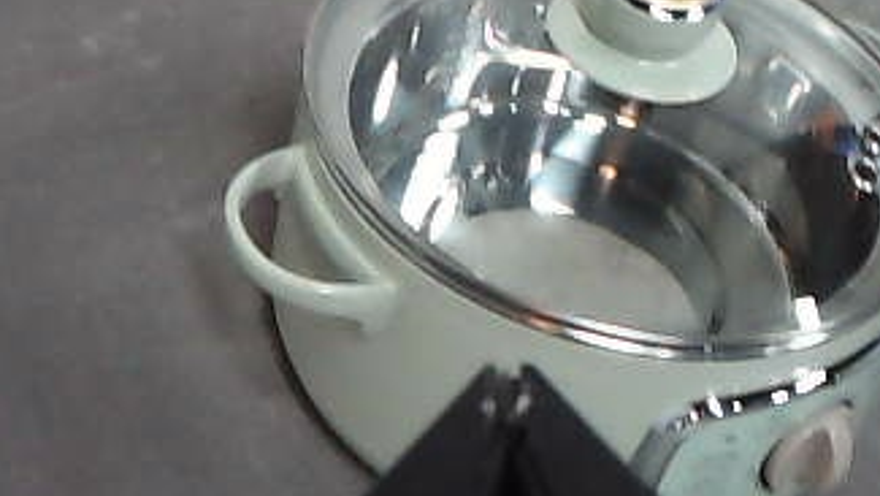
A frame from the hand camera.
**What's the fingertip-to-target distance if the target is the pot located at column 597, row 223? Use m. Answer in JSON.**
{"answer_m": 0.439}

